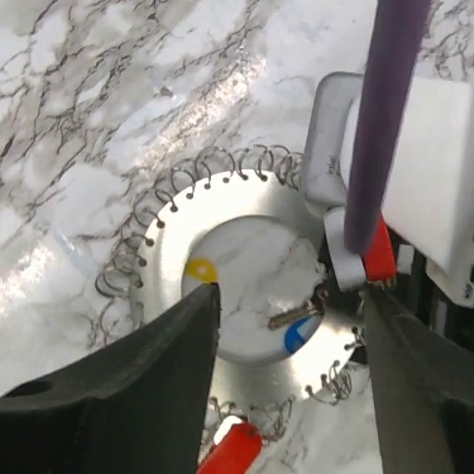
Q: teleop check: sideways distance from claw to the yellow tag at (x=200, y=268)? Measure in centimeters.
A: The sideways correction needed to align the end effector with the yellow tag at (x=200, y=268) is 5.7 centimeters to the left.
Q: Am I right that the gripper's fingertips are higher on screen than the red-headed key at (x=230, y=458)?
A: Yes.
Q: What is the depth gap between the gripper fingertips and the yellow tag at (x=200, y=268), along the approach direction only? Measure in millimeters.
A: The yellow tag at (x=200, y=268) lies ahead of the gripper tips, along the gripper axis, by 84 millimeters.
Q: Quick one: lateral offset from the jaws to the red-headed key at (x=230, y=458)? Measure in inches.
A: I need to move sideways to line up with the red-headed key at (x=230, y=458), and the move is 1.5 inches to the left.
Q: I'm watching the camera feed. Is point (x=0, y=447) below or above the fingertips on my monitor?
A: In the camera image, point (x=0, y=447) is below the fingertips.
